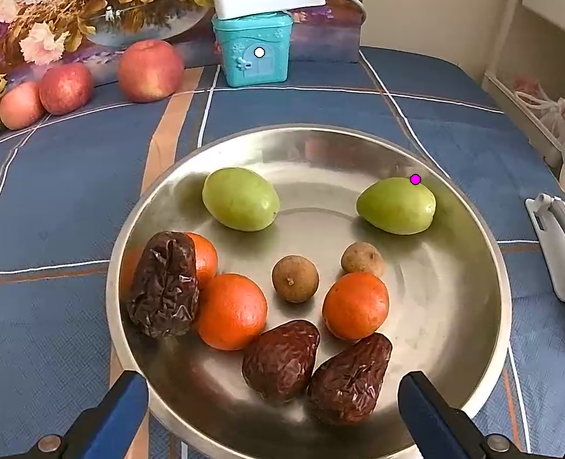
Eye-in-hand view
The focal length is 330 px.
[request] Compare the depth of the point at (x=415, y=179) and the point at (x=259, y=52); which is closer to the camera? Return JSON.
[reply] {"value": "point at (x=415, y=179)"}
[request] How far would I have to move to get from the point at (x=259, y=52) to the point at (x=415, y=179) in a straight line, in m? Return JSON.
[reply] {"value_m": 0.219}
